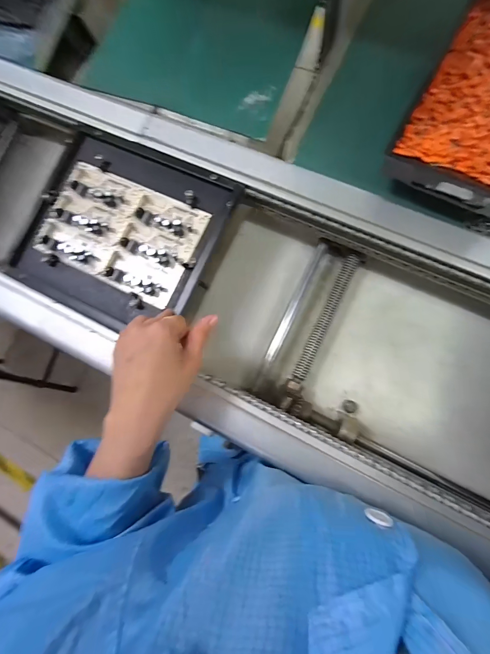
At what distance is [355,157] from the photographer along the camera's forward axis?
37.9 cm

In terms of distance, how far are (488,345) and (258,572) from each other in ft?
1.47

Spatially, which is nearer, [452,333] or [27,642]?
[27,642]

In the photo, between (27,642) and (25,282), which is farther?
(25,282)

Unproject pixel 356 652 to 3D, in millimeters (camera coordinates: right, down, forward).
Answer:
(56, 163, 154)

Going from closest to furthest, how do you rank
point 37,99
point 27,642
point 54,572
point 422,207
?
point 27,642 < point 54,572 < point 422,207 < point 37,99

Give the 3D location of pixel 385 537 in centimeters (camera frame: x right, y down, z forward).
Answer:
(10.4, 15.5, 22.5)

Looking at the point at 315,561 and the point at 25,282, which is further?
the point at 25,282

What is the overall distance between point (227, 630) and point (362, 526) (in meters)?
0.12

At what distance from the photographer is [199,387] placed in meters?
0.36

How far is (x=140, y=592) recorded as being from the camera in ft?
0.69

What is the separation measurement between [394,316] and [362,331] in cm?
5.6

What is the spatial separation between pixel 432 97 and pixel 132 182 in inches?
14.34

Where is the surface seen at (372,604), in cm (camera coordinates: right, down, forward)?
(7.1, 15.4, 17.0)

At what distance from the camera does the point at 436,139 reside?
0.981 ft

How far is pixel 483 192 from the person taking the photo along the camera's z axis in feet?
0.95

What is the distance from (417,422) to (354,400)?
9.7 cm

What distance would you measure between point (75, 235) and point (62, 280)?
0.06 metres

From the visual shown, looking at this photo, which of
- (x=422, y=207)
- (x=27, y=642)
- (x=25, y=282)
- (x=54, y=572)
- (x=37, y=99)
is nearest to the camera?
(x=27, y=642)

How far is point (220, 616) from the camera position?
17.9 centimetres

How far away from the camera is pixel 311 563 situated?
0.20 meters

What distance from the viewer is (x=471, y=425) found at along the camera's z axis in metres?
0.43

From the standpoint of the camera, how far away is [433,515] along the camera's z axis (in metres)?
0.31
